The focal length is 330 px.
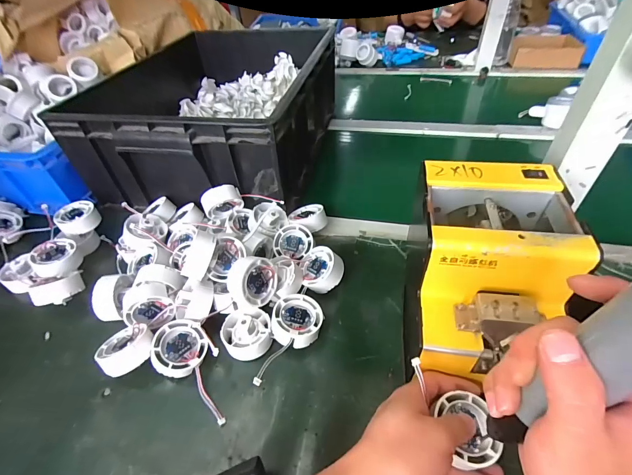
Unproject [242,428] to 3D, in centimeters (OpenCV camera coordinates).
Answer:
(-7.0, 18.0, 31.2)

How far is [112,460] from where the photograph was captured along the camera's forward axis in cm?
30.2

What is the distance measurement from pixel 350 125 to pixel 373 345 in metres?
0.53

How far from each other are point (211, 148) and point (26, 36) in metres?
0.64

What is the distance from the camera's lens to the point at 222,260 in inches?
15.40

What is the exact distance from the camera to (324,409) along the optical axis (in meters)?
0.32

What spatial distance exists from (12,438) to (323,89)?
693mm

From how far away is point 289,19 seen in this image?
6.504 ft

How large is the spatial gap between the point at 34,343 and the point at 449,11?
53.87 inches

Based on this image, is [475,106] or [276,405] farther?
[475,106]

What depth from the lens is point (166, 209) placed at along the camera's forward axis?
0.51 m

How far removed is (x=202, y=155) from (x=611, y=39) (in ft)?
1.45

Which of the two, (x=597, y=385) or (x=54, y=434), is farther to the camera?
(x=54, y=434)

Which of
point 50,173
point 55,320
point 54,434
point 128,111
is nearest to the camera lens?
point 54,434

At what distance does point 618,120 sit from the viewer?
0.998 ft

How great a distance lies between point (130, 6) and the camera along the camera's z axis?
0.67m

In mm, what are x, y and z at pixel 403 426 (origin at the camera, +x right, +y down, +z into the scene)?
(60, 128, 224)

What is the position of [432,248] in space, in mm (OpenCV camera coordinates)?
(95, 9, 270)

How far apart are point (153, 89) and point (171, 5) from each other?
0.23 meters

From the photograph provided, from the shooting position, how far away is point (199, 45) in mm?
770

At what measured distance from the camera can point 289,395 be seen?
1.072 feet

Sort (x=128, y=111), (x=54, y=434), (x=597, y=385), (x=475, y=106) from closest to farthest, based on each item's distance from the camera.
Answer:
(x=597, y=385) → (x=54, y=434) → (x=128, y=111) → (x=475, y=106)

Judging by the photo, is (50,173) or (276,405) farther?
(50,173)
